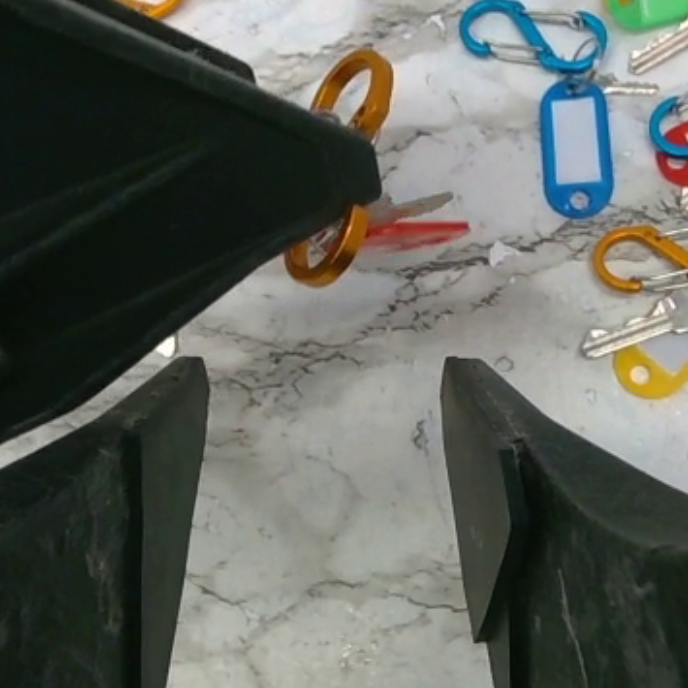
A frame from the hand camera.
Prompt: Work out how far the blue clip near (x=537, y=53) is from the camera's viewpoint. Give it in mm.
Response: ~263 mm

